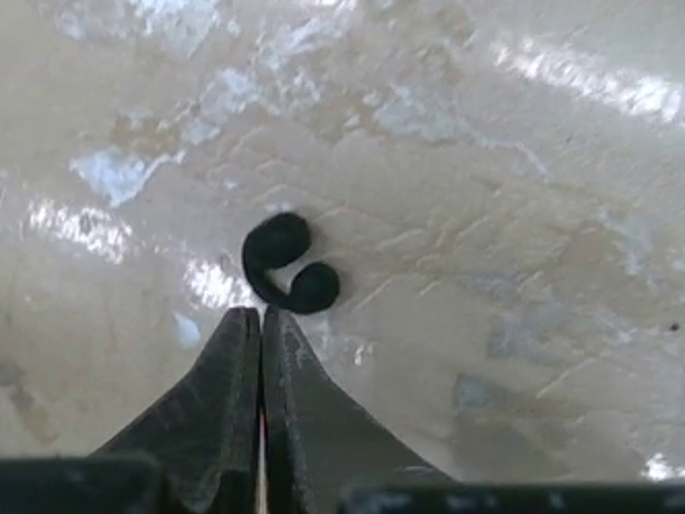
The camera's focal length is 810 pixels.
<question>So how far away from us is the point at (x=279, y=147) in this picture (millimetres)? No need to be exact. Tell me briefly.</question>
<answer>The depth is 210 millimeters.</answer>
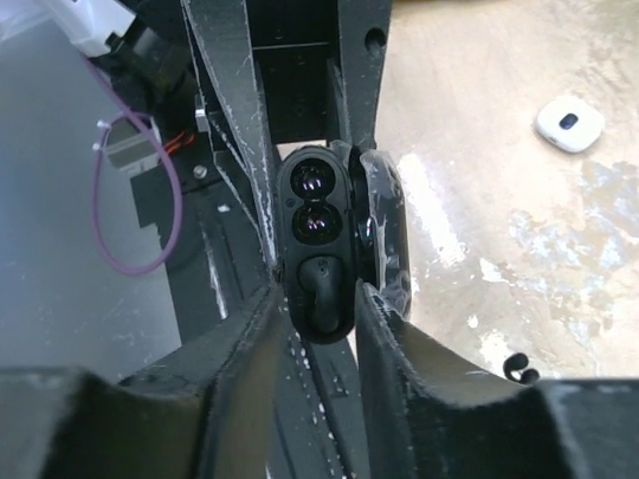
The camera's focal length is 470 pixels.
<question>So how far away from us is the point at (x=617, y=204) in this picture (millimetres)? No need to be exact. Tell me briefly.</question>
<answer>The depth is 410 millimeters.</answer>
